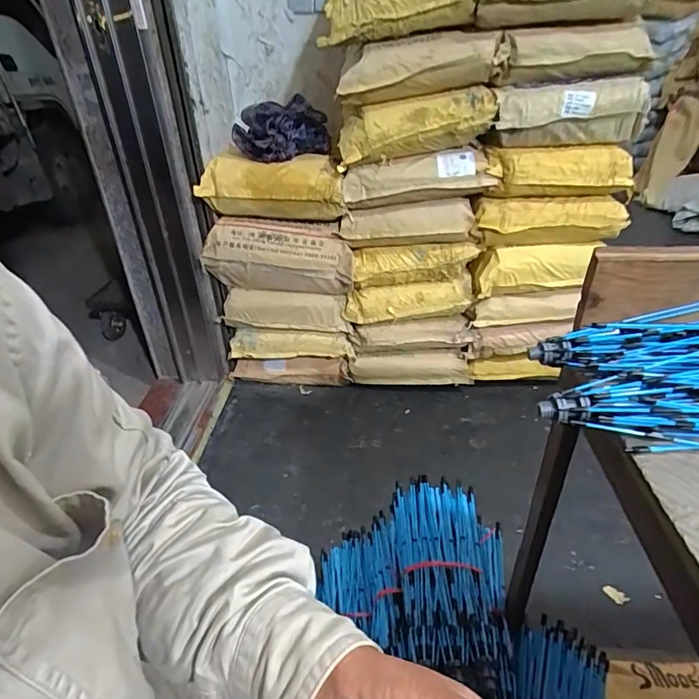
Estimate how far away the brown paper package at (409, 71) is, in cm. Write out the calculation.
Edges: (340, 78), (495, 54)
Real span ≈ 40.3 cm
Span in the image = √((495 − 340)² + (78 − 54)²) = 157 px
Focal length ≈ 470 px
Depth = focal length × real span ÷ span in the image = 470 × 40.3 ÷ 157 = 120.6 cm
